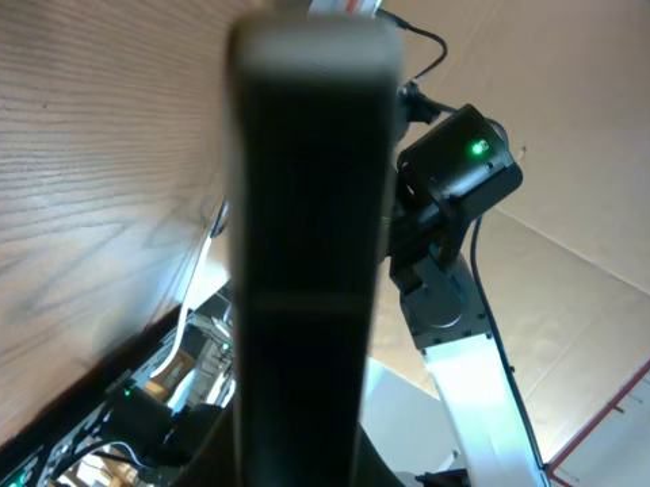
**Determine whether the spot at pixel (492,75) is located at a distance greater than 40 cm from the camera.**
Yes.

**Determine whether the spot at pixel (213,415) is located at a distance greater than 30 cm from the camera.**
Yes.

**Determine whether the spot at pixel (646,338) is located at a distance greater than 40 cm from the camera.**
Yes.

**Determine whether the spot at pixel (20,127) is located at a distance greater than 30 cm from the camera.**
No.

